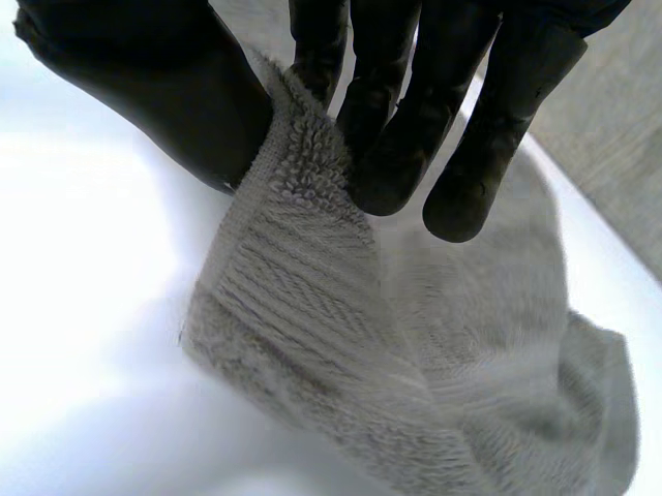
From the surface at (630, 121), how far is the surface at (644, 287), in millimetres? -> 228 millimetres
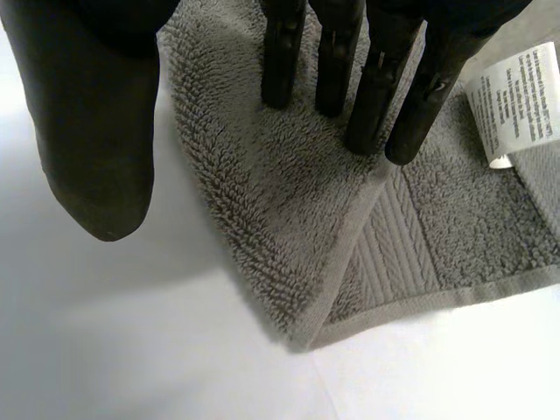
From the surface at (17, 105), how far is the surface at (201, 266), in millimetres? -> 165 millimetres
